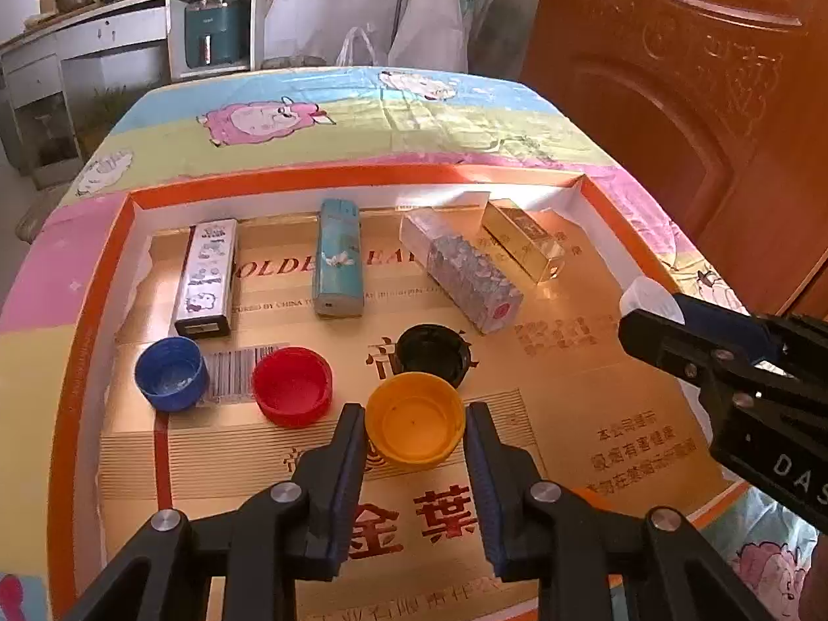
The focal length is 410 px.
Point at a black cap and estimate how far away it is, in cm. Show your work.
Location: (433, 354)
Edge pixels: (395, 344), (472, 362)
Size in pixels = √((472 - 395)² + (362 - 344)²) = 79 px
True size ≈ 3.2 cm
Depth = focal length · true size / size in pixels = 410 · 3.2 / 79 = 16.6 cm
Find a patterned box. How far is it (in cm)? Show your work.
Location: (461, 272)
Edge pixels: (439, 287), (480, 250)
Size in pixels = √((480 - 439)² + (287 - 250)²) = 55 px
True size ≈ 2.7 cm
Depth = focal length · true size / size in pixels = 410 · 2.7 / 55 = 20.1 cm
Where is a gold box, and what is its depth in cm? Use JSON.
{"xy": [521, 242], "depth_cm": 22.5}
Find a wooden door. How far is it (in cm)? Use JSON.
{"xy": [718, 48], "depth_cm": 38.3}
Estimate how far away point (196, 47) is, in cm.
113.7
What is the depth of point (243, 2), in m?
1.075
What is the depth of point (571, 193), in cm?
26.9
